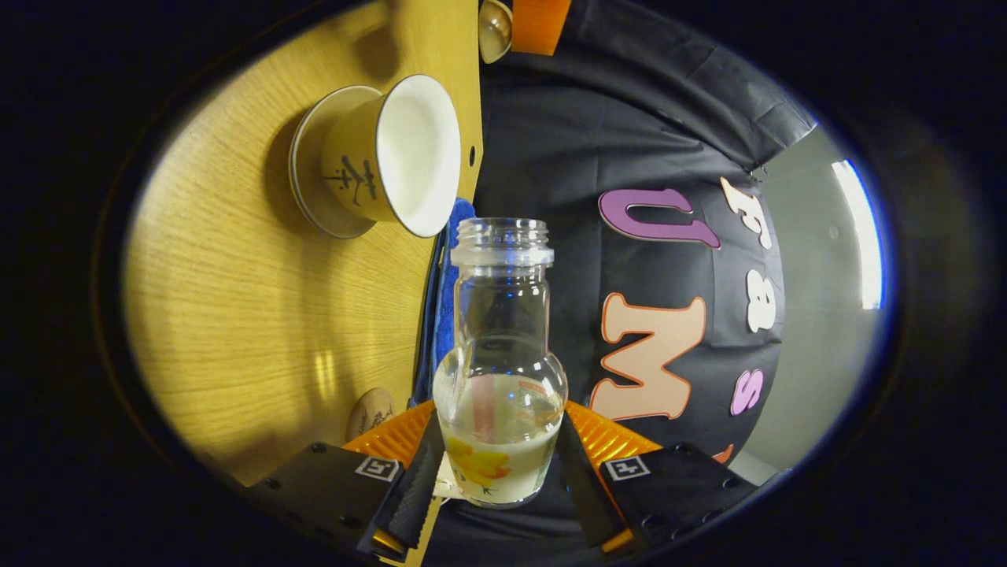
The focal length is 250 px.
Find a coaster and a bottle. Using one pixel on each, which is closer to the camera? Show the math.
Coaster: pixel (348, 221), depth: about 12.0 cm
Bottle: pixel (498, 376), depth: about 9.3 cm
Depths: 9.3 < 12.0
Closer to the camera: bottle
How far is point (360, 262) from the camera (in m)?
0.17
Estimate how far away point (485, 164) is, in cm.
65.5
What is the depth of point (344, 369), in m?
0.15
